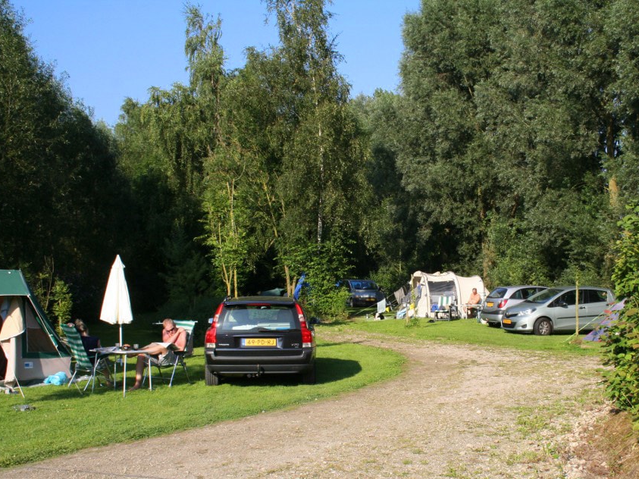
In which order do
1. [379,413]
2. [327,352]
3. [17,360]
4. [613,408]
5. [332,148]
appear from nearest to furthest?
[613,408] < [379,413] < [17,360] < [327,352] < [332,148]

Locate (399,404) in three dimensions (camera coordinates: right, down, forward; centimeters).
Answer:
(111, 230, 916)

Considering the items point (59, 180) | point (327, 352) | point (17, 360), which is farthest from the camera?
point (59, 180)

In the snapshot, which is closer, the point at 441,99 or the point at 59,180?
the point at 59,180

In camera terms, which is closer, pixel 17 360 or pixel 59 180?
pixel 17 360

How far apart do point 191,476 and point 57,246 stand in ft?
65.2

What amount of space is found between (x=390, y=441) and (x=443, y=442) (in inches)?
22.0

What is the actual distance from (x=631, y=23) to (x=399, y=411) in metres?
16.5

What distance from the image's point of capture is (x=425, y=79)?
3357 centimetres

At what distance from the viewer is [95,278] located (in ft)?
98.2

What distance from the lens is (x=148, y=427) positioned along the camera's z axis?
7.84m

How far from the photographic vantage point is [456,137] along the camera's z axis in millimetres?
32614

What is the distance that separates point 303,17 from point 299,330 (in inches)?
811

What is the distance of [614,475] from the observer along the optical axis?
17.8 feet

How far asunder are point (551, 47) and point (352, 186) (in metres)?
9.39

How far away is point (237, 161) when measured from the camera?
97.6 feet

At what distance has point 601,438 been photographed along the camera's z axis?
6.31 meters

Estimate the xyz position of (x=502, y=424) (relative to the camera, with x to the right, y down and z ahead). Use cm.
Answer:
(214, 216, 765)

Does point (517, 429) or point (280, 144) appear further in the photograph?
point (280, 144)

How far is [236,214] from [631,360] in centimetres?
2471

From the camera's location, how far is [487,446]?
21.9 ft

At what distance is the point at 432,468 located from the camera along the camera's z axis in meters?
5.95

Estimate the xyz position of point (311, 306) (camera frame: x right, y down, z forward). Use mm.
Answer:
(-338, 2734, 26771)
